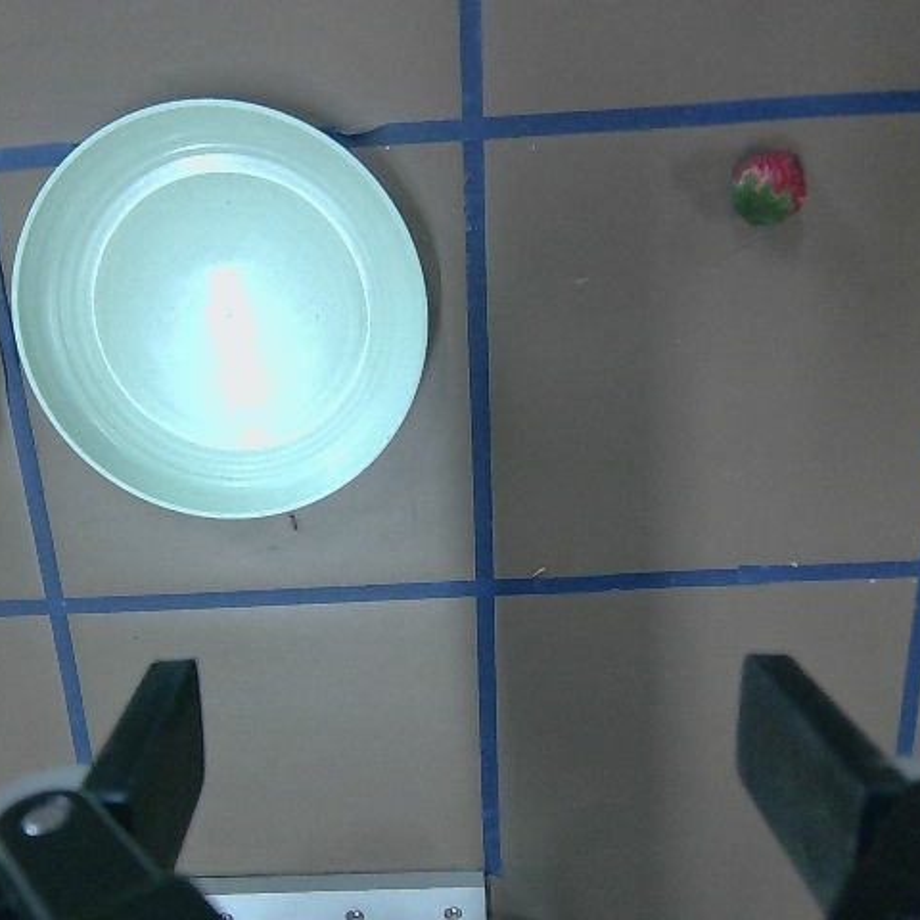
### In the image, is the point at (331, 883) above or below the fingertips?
Below

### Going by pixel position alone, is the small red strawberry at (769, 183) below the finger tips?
No

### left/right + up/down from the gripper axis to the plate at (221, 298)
Left by 108 mm; up by 57 mm

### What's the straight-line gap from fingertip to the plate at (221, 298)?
319 mm

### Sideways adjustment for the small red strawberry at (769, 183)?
Right by 144 mm

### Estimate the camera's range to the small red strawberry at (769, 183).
396 mm

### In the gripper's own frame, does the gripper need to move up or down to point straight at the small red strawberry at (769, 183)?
Up

